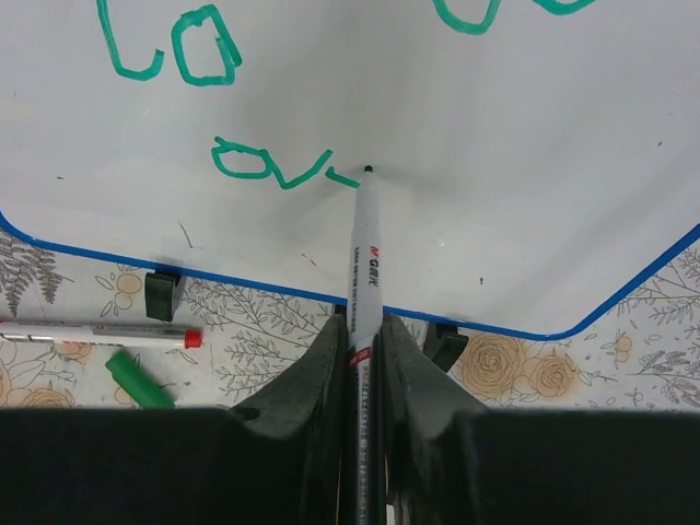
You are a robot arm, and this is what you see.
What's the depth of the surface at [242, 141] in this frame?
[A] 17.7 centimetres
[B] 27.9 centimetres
A
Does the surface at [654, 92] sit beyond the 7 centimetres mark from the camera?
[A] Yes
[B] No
A
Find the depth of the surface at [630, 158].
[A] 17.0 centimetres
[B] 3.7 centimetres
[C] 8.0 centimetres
A
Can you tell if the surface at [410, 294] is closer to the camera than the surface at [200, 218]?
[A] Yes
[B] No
B
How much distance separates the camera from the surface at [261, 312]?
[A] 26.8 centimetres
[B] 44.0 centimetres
A
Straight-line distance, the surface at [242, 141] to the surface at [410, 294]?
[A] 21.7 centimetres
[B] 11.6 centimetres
B
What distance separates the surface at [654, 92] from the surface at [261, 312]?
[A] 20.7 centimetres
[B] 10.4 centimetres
A
